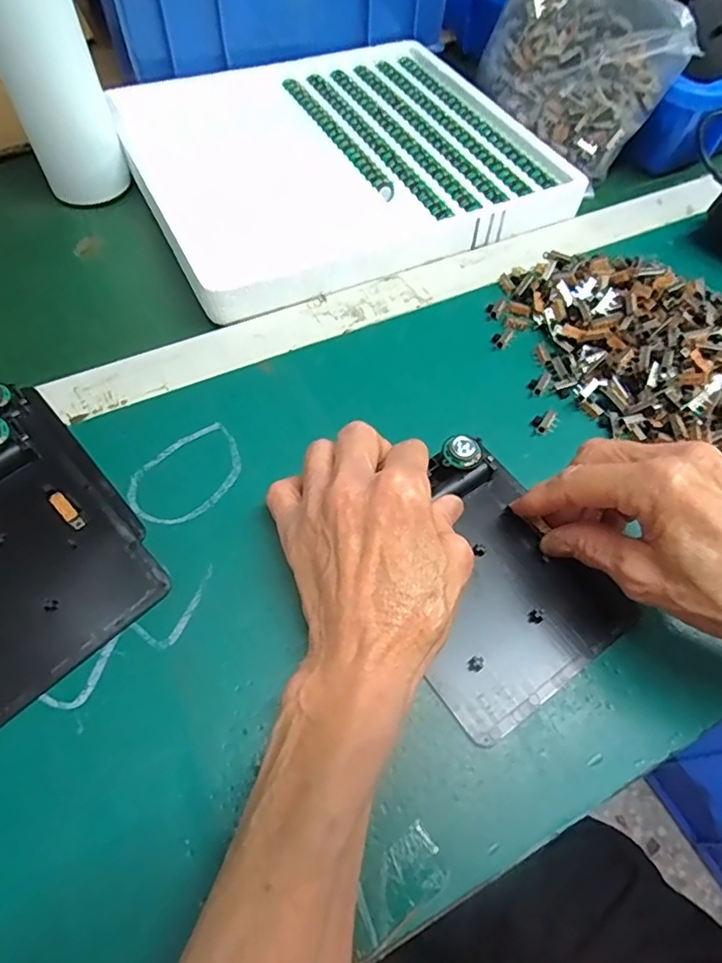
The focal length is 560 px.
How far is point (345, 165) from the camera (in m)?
0.458
